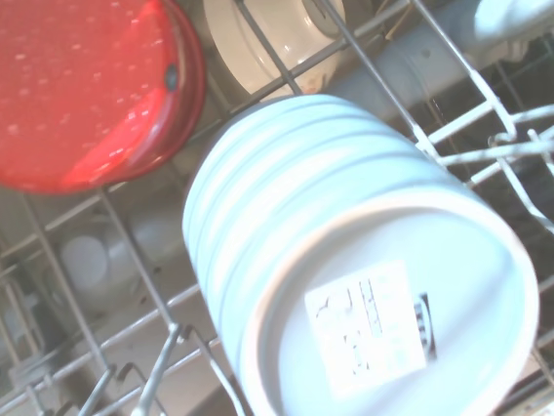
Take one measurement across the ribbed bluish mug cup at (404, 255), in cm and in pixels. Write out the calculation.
Real size ≈ 9.2 cm
Edges: (190, 255), (527, 255)
Size in pixels = 527 − 190 = 337 px
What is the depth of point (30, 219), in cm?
26.2
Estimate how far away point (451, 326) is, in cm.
14.4
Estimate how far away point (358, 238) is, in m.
0.13
